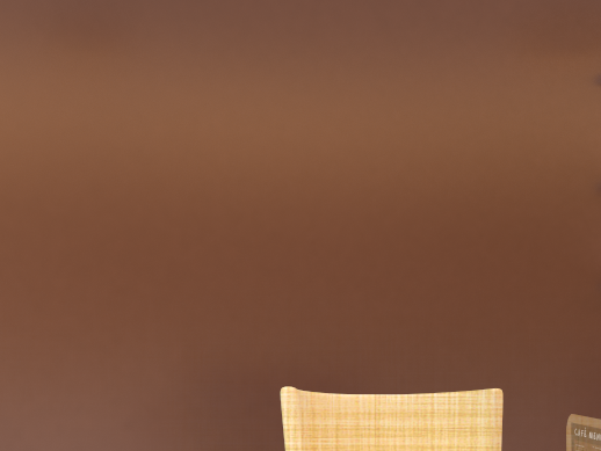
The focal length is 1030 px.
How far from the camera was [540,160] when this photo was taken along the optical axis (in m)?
4.20

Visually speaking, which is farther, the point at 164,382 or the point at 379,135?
the point at 379,135

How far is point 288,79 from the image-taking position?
4.08 meters

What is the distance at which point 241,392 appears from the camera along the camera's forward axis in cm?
393

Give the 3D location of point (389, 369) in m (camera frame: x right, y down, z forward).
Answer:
(0.34, 0.56, 4.05)

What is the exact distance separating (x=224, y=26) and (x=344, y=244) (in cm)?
98

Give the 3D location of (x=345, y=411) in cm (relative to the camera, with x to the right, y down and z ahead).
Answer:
(14, 58, 322)

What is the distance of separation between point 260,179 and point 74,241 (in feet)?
2.49

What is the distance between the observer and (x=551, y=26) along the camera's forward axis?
168 inches

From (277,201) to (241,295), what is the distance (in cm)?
39

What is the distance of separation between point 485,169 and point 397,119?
1.33 feet

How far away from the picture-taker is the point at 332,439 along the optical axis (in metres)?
3.17

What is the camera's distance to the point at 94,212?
3.83 meters

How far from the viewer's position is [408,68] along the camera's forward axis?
4180mm

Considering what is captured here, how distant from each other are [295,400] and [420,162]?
147 centimetres

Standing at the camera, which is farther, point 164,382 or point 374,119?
point 374,119

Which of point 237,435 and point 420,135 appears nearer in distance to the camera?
point 237,435

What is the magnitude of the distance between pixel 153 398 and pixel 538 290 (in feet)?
5.16

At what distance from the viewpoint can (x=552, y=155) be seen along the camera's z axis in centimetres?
421

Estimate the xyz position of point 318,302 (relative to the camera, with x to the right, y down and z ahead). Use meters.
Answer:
(0.07, 0.30, 4.03)

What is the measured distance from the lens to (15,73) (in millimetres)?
3783
